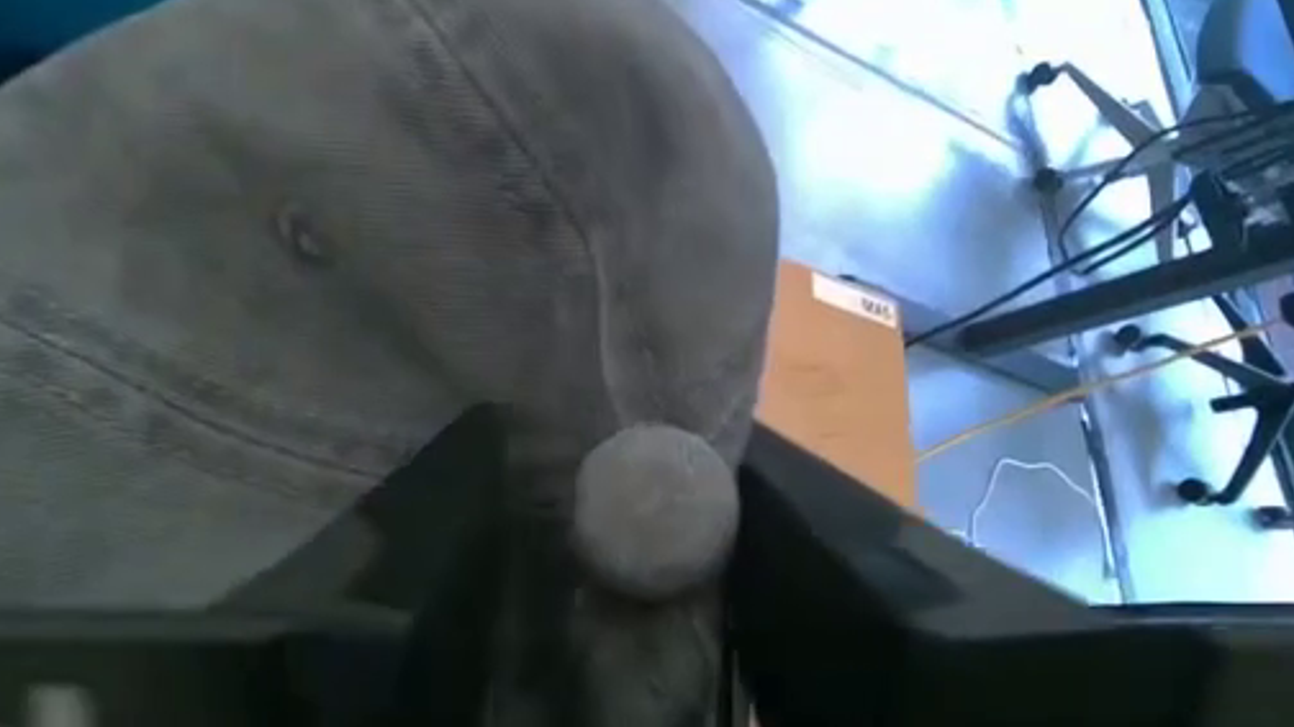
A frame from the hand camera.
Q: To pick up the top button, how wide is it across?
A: approx. 1.6 cm
